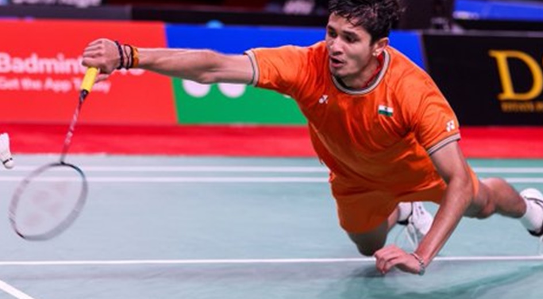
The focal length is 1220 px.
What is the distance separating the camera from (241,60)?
5048mm

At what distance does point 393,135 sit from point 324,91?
0.36 m

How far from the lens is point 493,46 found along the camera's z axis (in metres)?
11.1

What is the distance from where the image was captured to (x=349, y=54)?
16.6 feet

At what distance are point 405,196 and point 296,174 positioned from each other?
302 centimetres

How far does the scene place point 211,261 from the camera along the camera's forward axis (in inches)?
248

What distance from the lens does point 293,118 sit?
10.8 meters

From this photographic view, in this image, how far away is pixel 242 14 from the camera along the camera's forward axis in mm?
14078

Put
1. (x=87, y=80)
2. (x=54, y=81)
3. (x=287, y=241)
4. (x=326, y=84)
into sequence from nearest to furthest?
(x=87, y=80) < (x=326, y=84) < (x=287, y=241) < (x=54, y=81)

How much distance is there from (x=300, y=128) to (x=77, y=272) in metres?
5.19

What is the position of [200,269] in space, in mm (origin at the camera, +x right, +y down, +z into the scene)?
(-355, 602, 6124)

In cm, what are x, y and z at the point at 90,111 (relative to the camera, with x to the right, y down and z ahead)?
(-155, -32, 1042)

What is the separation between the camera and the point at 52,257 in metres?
6.20

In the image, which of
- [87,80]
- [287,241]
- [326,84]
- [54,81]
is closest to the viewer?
[87,80]

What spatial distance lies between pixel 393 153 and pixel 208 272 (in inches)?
46.6

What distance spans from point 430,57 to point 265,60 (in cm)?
607

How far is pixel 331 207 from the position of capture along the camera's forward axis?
25.5ft

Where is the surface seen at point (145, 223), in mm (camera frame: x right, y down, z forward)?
(-732, 433, 7094)

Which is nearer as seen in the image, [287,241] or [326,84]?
[326,84]

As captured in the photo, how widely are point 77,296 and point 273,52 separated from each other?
143cm

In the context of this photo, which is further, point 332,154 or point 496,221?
point 496,221

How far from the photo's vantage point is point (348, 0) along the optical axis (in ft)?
16.5

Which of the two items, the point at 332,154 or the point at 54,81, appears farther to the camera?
the point at 54,81
